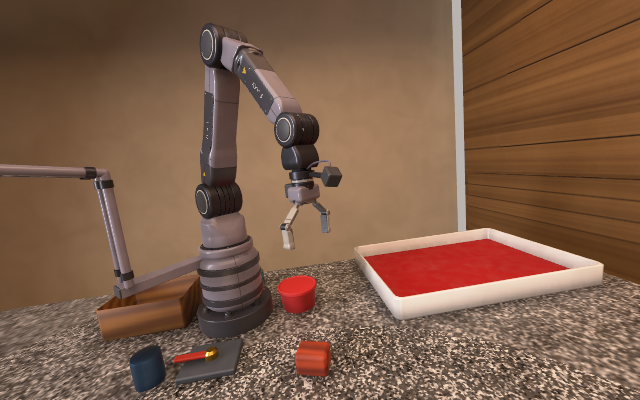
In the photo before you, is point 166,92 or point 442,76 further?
point 442,76

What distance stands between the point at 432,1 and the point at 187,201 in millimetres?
3290

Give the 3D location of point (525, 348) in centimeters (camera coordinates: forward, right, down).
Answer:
(51.6, 41.3, 29.9)

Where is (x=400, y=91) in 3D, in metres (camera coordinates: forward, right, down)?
(2.764, 0.867, -1.168)

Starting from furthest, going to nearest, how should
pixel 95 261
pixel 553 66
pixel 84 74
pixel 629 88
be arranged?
pixel 95 261
pixel 84 74
pixel 553 66
pixel 629 88

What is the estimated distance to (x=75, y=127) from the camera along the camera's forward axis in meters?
2.441

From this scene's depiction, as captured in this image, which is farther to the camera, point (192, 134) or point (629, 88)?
point (192, 134)

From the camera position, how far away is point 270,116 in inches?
17.69

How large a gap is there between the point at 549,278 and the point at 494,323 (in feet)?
0.749

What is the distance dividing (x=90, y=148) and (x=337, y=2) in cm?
281.5

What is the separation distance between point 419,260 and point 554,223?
1.440 metres

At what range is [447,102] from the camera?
2.842 m

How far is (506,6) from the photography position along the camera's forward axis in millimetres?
1922

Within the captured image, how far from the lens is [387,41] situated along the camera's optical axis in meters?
2.679

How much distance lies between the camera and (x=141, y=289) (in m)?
0.567

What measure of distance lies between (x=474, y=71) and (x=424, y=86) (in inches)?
21.51

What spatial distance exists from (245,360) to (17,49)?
3528mm

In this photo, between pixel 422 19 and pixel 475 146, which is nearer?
pixel 475 146

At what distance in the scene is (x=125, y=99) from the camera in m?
2.460

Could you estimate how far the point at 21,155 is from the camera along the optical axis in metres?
2.419

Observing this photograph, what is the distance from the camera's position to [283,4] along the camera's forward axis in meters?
2.515

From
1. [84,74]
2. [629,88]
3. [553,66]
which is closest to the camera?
[629,88]

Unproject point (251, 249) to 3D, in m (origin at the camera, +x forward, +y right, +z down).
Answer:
(0.717, -0.191, 0.138)
